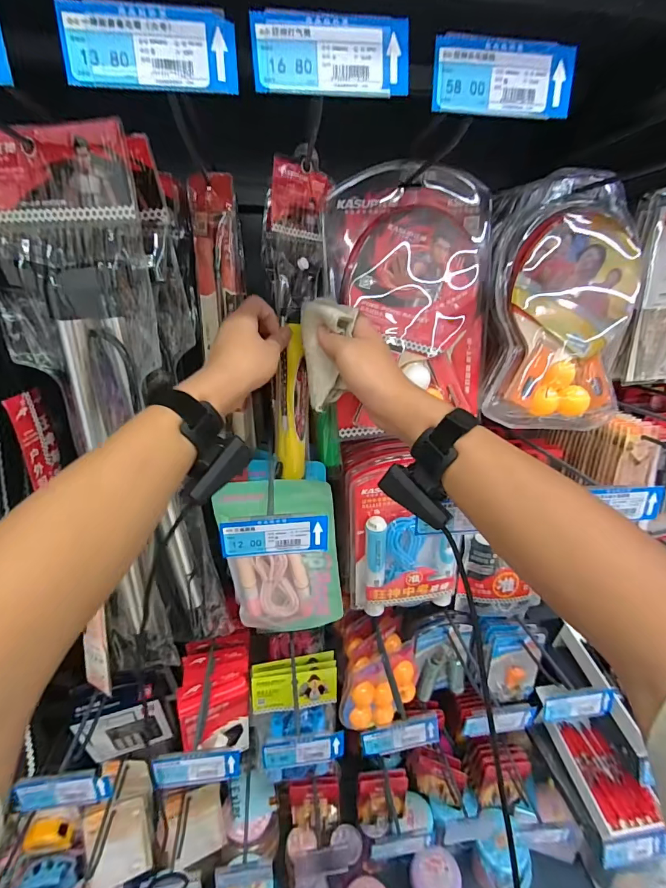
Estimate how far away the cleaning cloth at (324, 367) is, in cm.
40.9
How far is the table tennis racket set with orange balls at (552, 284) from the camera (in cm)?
49.6
